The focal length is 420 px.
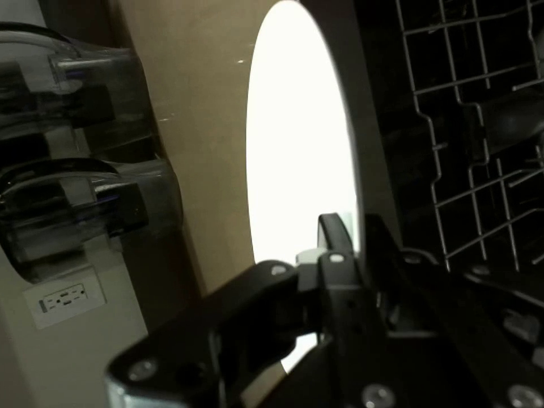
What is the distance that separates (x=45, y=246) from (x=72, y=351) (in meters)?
0.284

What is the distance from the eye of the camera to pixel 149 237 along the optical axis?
731 mm

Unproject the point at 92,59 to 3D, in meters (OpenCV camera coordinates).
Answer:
(-0.270, -0.216, 0.628)

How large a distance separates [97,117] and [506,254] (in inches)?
24.43

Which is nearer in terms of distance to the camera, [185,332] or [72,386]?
[185,332]

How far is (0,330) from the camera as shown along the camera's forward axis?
0.739 meters

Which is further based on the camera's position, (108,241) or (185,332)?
(108,241)

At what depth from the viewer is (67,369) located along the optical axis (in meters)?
0.792

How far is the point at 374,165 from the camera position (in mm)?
274

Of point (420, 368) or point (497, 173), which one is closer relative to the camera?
point (420, 368)

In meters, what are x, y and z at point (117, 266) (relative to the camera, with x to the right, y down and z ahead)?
(-0.300, 0.121, 0.813)

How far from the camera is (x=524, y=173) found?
476mm

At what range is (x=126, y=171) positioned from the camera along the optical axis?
2.182 feet

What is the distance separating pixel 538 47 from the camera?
442 millimetres

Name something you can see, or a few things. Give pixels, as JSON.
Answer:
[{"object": "plate", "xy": [298, 130]}]

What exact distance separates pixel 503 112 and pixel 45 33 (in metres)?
0.585

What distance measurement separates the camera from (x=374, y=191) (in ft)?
0.905

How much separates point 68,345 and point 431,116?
75.0 centimetres
